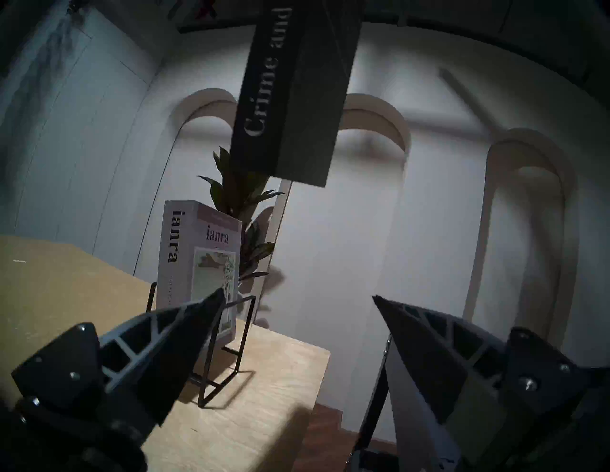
Q: How far does the spot at pixel (197, 112) lie from the point of view of this shot, in m?
A: Close to 2.13 m.
Q: Which of the two, the spot at pixel (386, 240) or the spot at pixel (257, 363), is further from the camera?
A: The spot at pixel (386, 240), by depth.
Q: What distance separates the spot at pixel (330, 223) from the camera, in m?
A: I'd estimate 1.68 m.
Q: Report the depth value at the spot at pixel (278, 189). In m, please.
A: I'd estimate 1.60 m.
Q: The spot at pixel (505, 148) or the spot at pixel (471, 251): which one is nearer the camera?
A: Looks like the spot at pixel (471, 251).
